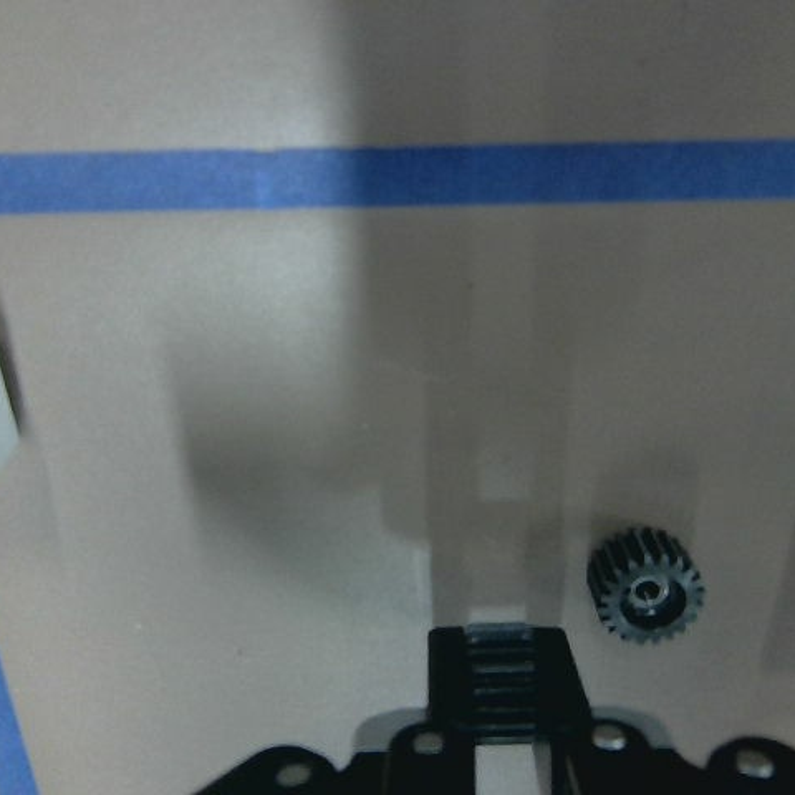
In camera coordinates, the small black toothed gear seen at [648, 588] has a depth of 16.2 cm.
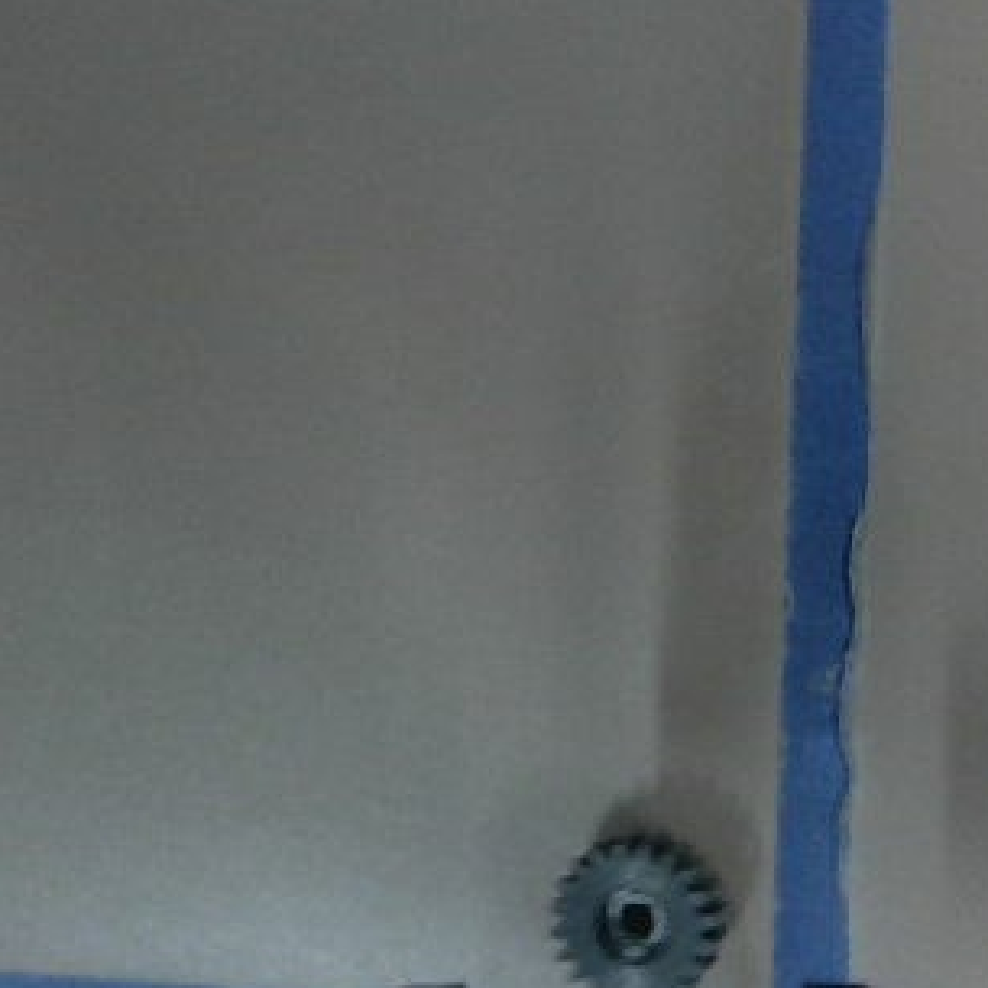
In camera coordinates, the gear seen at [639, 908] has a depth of 20.2 cm.
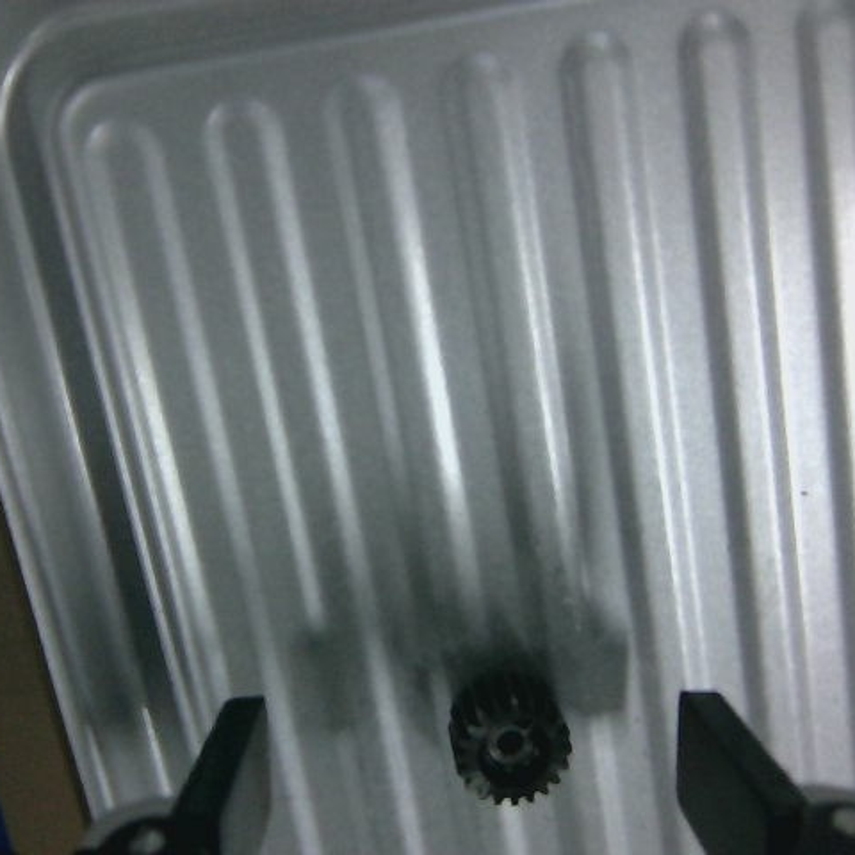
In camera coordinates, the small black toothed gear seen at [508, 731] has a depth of 15.2 cm.
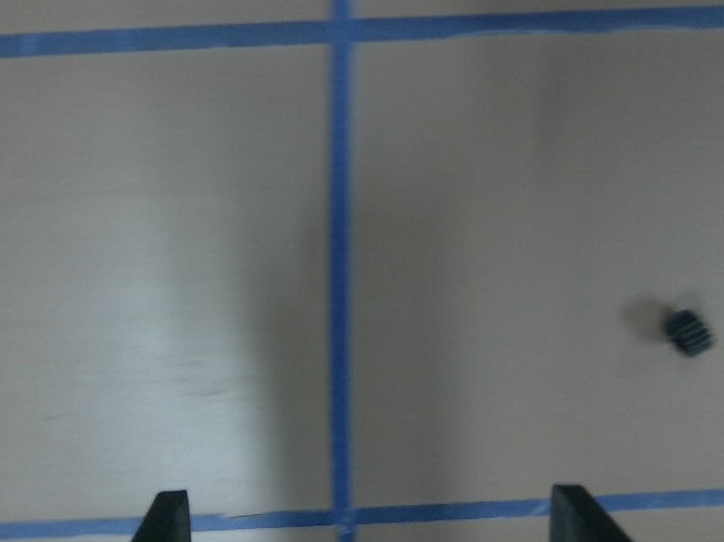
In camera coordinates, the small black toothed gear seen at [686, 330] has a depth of 30.6 cm.
